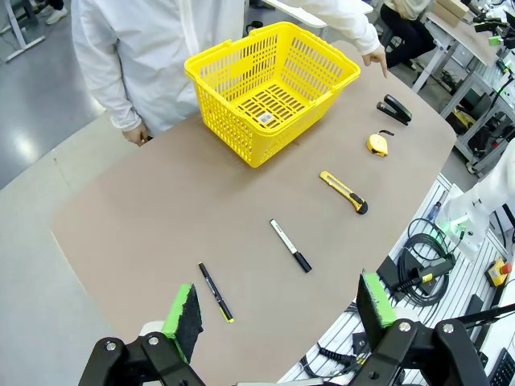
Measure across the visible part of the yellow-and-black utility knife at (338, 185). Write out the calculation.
Physical size ≈ 14.6 cm
Endpoints: (323, 171), (366, 211)
Apparent size = √((366 - 323)² + (211 - 171)²) = 59 px
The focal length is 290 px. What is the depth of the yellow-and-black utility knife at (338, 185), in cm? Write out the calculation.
Distance = focal length · physical size / apparent size = 290 · 14.6 / 59 = 71.8 cm
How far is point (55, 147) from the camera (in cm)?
161.2
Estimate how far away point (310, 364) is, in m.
0.646
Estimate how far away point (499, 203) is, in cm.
69.8
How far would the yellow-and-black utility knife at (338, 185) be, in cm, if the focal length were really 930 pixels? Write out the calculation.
Distance = focal length · physical size / apparent size = 930 · 14.6 / 59 = 230.1 cm
